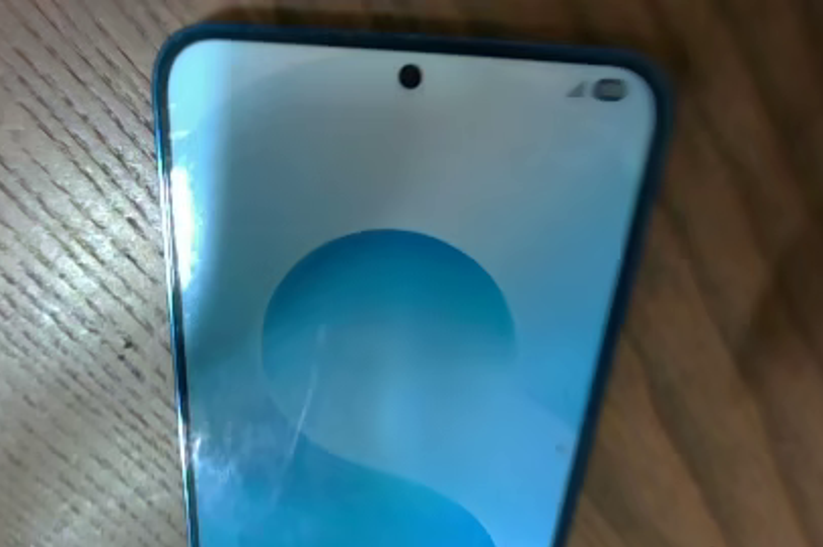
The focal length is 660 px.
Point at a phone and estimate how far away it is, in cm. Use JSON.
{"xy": [412, 175], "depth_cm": 10.1}
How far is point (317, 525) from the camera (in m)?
0.132
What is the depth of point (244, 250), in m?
0.107
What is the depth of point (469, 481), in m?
0.125
